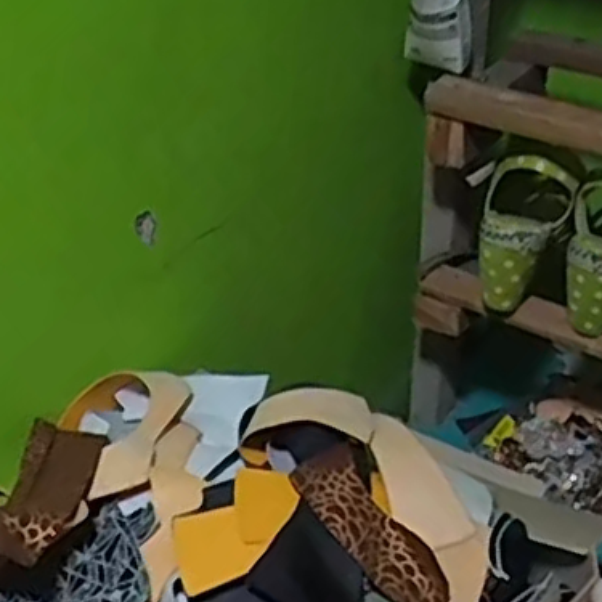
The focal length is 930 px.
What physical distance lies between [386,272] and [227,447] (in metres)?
0.41

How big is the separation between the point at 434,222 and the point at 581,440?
0.28 meters

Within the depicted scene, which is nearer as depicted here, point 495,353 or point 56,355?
point 56,355

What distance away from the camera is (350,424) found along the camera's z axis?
61.2 centimetres

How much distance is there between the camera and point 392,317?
1.03 meters

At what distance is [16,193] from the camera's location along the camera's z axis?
0.57 m

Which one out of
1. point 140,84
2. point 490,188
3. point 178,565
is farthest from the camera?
point 490,188

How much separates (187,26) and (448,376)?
58.2 centimetres

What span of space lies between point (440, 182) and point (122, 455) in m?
0.46

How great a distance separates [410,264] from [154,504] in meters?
0.49

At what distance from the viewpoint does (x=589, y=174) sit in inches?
33.23

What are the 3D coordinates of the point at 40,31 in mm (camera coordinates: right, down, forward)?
(-155, -161, 555)

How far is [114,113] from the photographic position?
629 millimetres

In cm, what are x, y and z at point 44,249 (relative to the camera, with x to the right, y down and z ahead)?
(-16.7, -3.4, 60.8)

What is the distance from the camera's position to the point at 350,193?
939mm

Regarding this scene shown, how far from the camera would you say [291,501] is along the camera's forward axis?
58.6 cm

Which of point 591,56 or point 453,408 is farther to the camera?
point 453,408

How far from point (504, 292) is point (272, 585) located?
39.7cm

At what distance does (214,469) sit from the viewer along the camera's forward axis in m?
0.63

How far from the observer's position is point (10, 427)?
2.098ft

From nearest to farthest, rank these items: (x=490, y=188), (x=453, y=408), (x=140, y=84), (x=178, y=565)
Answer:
(x=178, y=565), (x=140, y=84), (x=490, y=188), (x=453, y=408)

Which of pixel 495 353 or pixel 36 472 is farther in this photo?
pixel 495 353

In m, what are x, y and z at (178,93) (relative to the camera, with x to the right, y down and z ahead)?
(-0.090, -0.153, 0.686)
